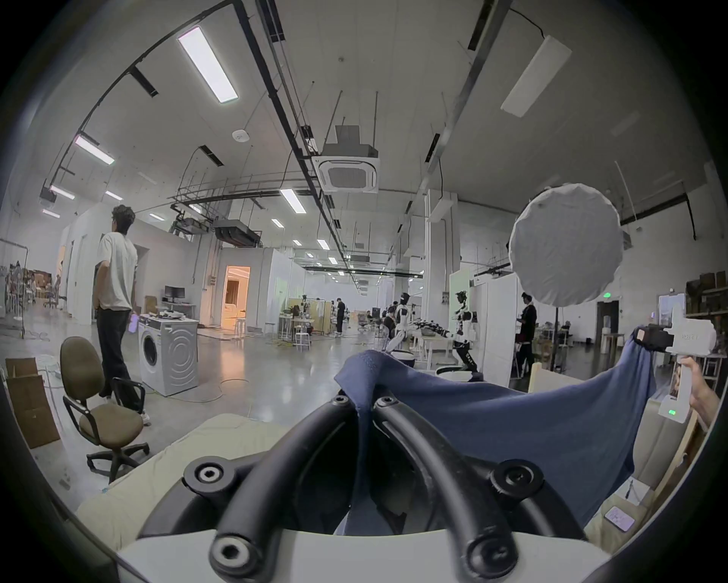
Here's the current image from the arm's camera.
I'm trying to figure out if the point at 534,273 or the point at 410,225 is closer to the camera. Which? Answer: the point at 534,273
Could you estimate how far the point at 394,345 is from the camera, in metres? Answer: approximately 4.19 meters
between the point at 499,290 and the point at 251,319 which is further from camera Answer: the point at 251,319
How far does the camera sit from the point at 316,278, in metres? Answer: approximately 7.74 meters
In three-dimensional space, how far apart are the point at 251,319 and the point at 499,290, in metres? Answer: approximately 6.99 meters
